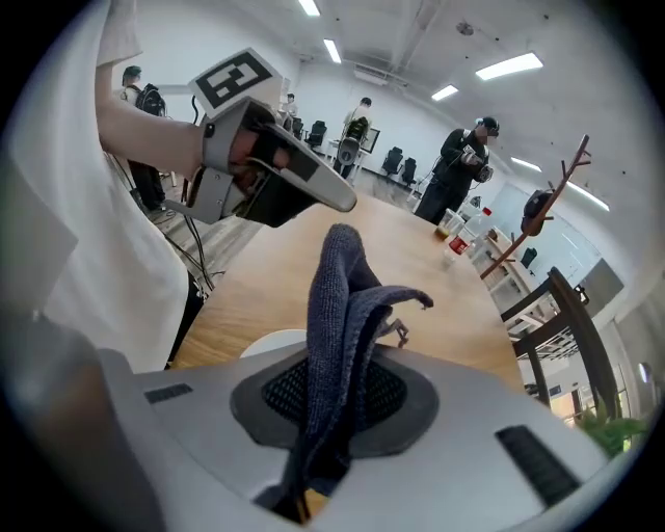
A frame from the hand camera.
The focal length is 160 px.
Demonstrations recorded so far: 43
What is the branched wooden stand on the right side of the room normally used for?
It is normally used for hanging up things such as hats and coats.
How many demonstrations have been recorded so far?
43 demonstrations
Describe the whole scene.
A gripper holds a piece of dark fabric over a wooden table, and a person in white beside it has a second device with a black and white marker on it. Several other people are standing in the large white room behind, which has office chairs and bright ceiling lights. Bottles stand on the far part of the table, and a dark wooden chair is on the right.
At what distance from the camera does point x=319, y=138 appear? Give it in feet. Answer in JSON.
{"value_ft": 14}
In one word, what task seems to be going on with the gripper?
Wiping
